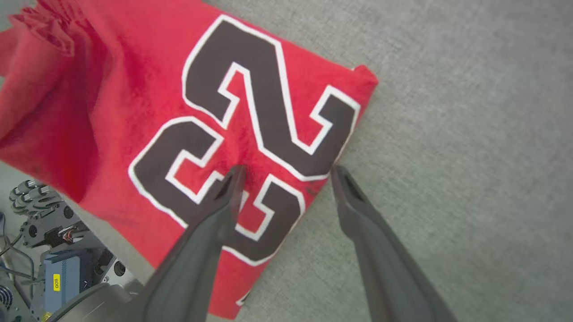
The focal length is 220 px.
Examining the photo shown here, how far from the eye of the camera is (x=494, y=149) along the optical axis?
10.8 cm

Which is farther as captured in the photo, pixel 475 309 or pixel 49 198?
pixel 49 198

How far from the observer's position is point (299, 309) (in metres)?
0.128

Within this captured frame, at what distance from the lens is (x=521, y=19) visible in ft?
0.356

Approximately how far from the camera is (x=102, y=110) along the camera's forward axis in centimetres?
13.6

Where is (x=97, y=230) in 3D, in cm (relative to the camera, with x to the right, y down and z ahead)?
(-14.6, 5.7, 16.5)

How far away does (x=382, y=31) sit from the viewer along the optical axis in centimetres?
11.9

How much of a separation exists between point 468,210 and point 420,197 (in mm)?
25

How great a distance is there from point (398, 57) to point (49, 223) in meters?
0.634

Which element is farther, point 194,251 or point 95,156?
point 95,156

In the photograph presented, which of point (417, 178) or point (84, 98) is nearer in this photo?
point (417, 178)

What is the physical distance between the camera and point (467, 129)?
110 millimetres

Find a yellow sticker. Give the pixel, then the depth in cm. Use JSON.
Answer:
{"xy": [56, 284], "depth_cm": 38.2}

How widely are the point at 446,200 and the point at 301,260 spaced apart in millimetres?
85

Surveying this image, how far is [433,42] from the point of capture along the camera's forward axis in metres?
0.114

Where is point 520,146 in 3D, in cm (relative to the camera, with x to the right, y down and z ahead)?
(12.2, -0.6, 10.6)

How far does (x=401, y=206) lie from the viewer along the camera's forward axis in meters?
0.115

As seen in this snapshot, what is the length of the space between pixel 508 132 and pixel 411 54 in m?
0.064
